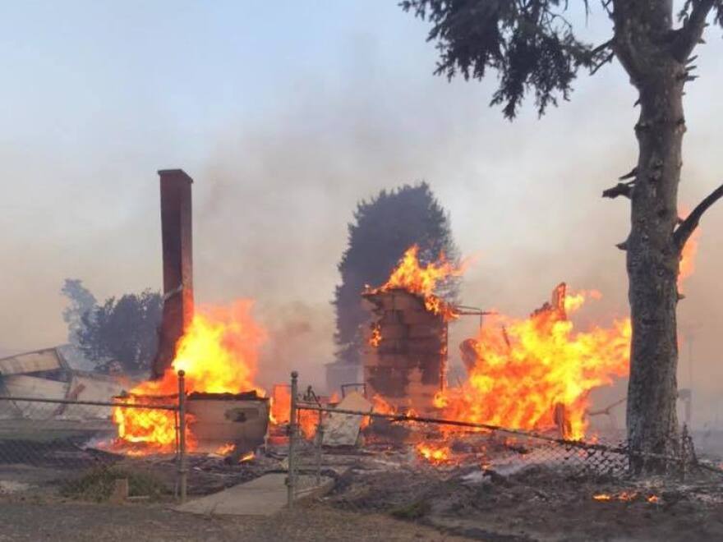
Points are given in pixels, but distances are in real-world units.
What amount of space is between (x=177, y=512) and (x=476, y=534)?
3462 mm

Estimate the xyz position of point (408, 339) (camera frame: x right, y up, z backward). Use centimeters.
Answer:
(138, -200, -1992)

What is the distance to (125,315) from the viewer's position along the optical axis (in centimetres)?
4744

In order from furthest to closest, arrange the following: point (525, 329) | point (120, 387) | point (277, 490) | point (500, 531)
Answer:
1. point (120, 387)
2. point (525, 329)
3. point (277, 490)
4. point (500, 531)

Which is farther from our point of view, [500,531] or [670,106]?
[670,106]

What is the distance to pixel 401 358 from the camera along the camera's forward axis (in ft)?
65.2

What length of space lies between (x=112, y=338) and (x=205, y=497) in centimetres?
4145

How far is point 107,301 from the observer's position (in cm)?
4872

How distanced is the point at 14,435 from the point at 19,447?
122 inches

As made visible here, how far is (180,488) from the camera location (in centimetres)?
884

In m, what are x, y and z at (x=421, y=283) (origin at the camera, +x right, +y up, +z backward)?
(1.82, -0.38, -20.58)

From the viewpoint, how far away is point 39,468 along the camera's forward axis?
13344 mm

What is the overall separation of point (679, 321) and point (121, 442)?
40.3 m

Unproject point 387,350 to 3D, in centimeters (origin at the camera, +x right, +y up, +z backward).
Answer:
(76, -232, -2003)

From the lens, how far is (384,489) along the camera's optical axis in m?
9.66

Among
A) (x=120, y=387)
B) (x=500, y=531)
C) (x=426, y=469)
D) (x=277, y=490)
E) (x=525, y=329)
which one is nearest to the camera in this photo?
(x=500, y=531)

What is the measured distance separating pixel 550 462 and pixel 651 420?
2358 millimetres

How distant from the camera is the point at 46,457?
48.7ft

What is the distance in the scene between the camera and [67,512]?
7914mm

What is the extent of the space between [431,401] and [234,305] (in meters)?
8.91

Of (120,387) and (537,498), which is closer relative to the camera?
(537,498)

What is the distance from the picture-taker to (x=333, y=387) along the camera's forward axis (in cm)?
5272

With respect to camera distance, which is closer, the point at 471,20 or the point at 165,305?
the point at 471,20
